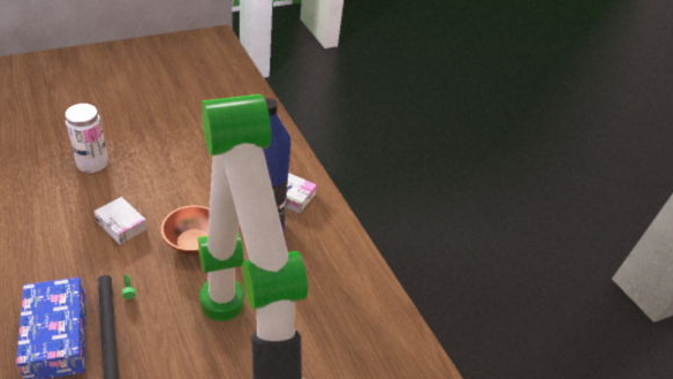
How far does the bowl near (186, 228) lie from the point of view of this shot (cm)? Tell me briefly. 120.2 centimetres from the camera.
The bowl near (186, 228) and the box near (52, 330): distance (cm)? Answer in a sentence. My estimate is 34.8 centimetres.
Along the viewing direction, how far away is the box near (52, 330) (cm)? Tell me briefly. About 93.2 centimetres.
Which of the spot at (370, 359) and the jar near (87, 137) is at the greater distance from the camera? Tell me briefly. the jar near (87, 137)
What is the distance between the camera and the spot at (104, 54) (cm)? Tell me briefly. Looks like 166.8 centimetres.
